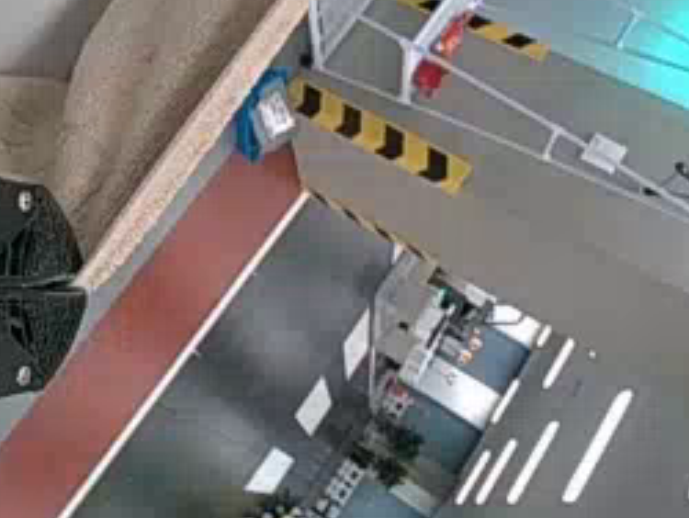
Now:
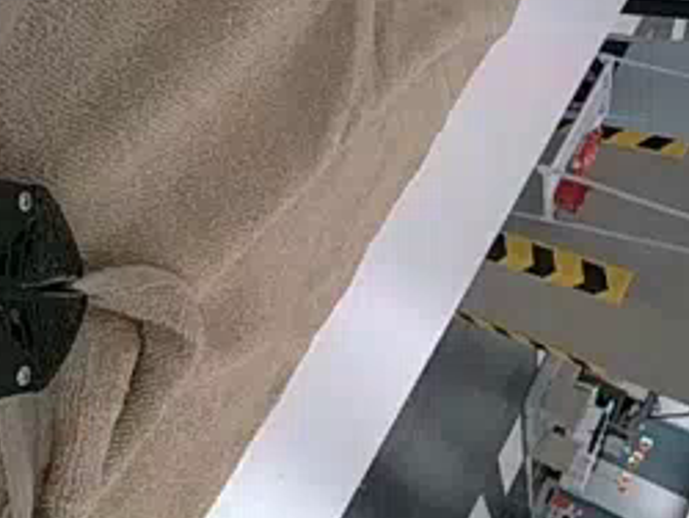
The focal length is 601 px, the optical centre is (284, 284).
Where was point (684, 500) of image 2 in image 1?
[498, 395]
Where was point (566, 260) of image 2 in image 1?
[414, 145]
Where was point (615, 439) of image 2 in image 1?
[452, 339]
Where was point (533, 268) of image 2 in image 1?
[383, 150]
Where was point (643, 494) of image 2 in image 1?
[466, 388]
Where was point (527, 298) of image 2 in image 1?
[375, 181]
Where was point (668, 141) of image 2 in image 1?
[529, 41]
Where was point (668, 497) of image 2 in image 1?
[485, 392]
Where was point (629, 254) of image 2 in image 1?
[470, 146]
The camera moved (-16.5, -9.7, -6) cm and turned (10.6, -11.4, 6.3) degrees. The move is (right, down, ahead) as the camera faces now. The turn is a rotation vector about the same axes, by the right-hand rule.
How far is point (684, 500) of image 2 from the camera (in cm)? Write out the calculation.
Match in image 1: (498, 395)
Lens distortion: small
With the camera's turn undone = (498, 395) rotated by (-10.6, 11.4, -6.3) degrees = (682, 498)
Disparity in x = 682 − 684 = -2 px, too small to triangulate
Depth ≈ 1157.9 cm
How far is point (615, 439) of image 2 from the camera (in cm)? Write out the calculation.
Match in image 1: (452, 339)
Lens distortion: small
With the camera's turn undone = (452, 339) rotated by (-10.6, 11.4, -6.3) degrees = (611, 436)
Disparity in x = 611 − 615 = -4 px, too small to triangulate
Depth ≈ 1072.8 cm
